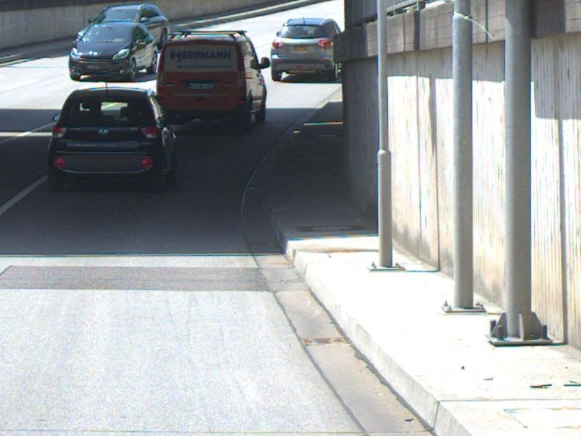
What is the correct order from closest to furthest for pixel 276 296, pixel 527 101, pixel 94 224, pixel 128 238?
pixel 527 101
pixel 276 296
pixel 128 238
pixel 94 224

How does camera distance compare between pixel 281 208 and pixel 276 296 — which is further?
pixel 281 208

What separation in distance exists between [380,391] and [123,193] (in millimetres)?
20694

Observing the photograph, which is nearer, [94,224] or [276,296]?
[276,296]

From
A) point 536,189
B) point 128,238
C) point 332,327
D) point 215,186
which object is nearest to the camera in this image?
point 536,189

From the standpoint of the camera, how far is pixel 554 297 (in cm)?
1558

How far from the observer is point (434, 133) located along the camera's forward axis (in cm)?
2239

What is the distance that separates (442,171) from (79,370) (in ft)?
24.5

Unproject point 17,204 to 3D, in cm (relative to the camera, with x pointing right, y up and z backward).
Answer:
(-361, 18, -3243)

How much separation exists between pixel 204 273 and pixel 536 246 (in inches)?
331

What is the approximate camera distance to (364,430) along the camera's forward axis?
12370 millimetres

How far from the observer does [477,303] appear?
1690 cm

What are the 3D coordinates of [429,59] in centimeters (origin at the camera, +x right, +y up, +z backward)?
(126, 142, -2239)

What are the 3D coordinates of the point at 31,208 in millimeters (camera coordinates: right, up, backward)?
(-3334, 117, -31548)

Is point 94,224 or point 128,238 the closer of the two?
point 128,238

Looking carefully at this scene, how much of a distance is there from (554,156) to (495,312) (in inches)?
68.9

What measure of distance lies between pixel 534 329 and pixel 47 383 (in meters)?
2.93

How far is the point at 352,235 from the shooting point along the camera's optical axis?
83.9ft

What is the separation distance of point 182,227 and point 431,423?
645 inches

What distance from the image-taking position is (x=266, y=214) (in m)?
31.4

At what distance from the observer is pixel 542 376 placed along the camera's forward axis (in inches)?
529

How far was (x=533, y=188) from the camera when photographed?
14715 mm

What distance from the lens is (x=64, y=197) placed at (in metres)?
34.0
